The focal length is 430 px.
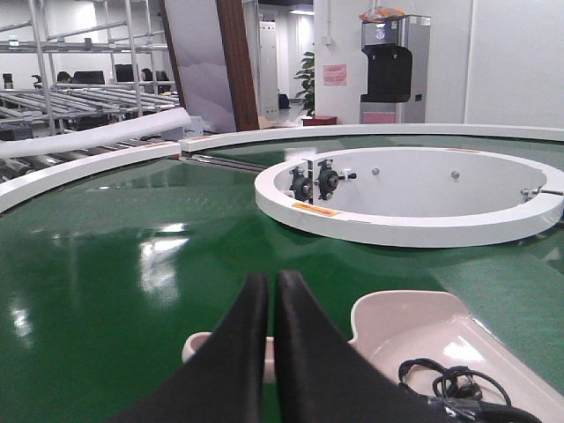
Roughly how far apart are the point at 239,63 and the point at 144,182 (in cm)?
104.9

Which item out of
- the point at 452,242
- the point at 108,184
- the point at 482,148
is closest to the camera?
the point at 452,242

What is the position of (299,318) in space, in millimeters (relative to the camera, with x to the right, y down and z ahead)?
(7, 27, 93)

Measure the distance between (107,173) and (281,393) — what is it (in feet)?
3.81

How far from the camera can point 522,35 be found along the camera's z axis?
119.40 inches

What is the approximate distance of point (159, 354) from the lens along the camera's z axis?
40.7 centimetres

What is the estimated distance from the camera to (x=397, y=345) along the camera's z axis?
1.317 ft

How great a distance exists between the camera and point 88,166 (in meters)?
1.13

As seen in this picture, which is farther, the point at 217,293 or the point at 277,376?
the point at 217,293

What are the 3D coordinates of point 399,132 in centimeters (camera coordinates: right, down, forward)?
(49.4, -22.0, 163.1)

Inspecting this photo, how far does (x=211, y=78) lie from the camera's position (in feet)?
6.67

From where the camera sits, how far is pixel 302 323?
9.1 cm

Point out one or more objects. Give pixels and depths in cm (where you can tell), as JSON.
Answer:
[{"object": "grey water dispenser", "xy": [394, 62]}, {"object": "pink notice", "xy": [334, 74]}, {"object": "tall brown pillar", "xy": [236, 62], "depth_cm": 192.1}, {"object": "potted plant", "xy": [306, 84]}]

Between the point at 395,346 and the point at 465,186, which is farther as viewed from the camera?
the point at 465,186

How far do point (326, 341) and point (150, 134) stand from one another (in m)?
1.75

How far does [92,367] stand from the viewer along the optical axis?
394mm

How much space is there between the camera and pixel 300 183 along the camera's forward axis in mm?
1003

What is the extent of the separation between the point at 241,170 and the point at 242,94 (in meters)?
0.93
